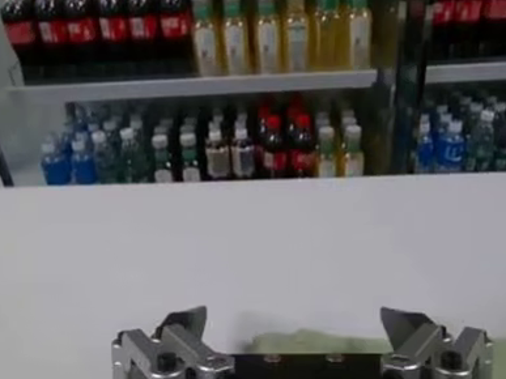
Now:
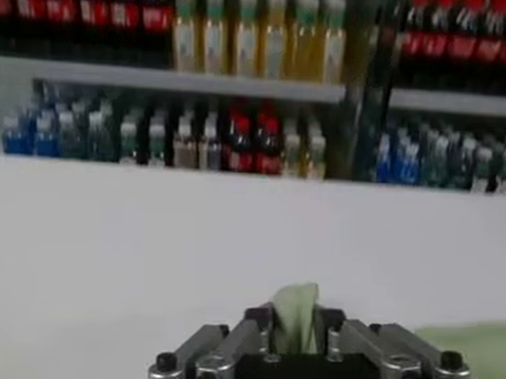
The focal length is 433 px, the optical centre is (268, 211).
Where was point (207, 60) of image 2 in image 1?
[230, 61]
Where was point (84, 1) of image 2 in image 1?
[102, 19]
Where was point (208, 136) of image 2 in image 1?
[239, 138]
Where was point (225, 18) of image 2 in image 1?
[243, 15]
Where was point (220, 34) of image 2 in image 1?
[240, 32]
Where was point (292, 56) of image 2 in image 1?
[316, 45]
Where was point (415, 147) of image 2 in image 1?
[457, 123]
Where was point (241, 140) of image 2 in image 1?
[273, 138]
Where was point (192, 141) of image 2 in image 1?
[224, 146]
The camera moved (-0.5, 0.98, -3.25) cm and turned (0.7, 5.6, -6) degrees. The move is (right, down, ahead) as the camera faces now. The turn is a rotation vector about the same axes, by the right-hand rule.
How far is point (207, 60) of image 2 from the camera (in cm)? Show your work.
Same point in image 1: (230, 61)
Lens distortion: small
With the camera's turn undone = (230, 61) rotated by (-0.7, -5.6, 6) degrees = (203, 60)
Disparity in x = 203 - 207 = -4 px, too small to triangulate
Depth by eye ≈ 105.1 cm
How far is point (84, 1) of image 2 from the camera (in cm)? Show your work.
Same point in image 1: (102, 19)
Lens distortion: small
With the camera's turn undone = (102, 19) rotated by (-0.7, -5.6, 6) degrees = (75, -2)
Disparity in x = 75 - 84 = -9 px, too small to triangulate
Depth by eye ≈ 97.8 cm
